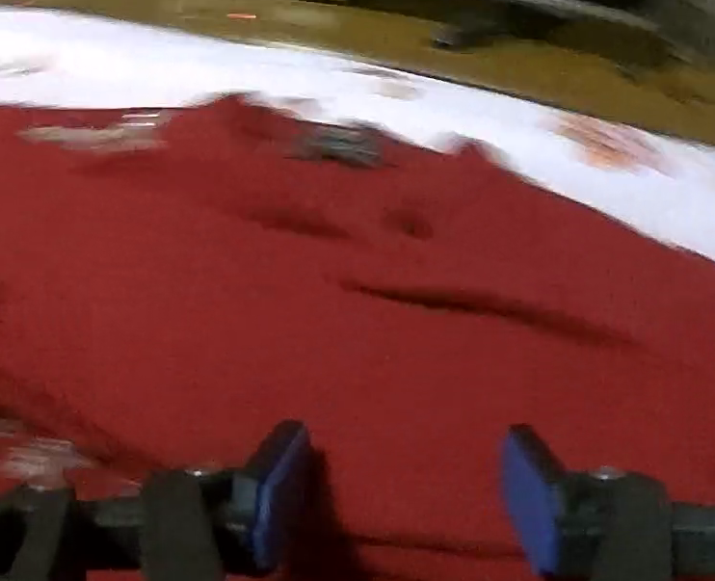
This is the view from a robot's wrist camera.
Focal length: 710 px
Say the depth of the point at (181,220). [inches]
9.3 in.
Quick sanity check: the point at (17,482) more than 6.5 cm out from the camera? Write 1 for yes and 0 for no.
1
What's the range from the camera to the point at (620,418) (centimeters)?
17.2 cm.
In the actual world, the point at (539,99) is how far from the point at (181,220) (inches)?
19.6 in.
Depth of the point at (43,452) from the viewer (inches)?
6.2 in.
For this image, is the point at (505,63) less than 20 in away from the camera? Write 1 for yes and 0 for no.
0
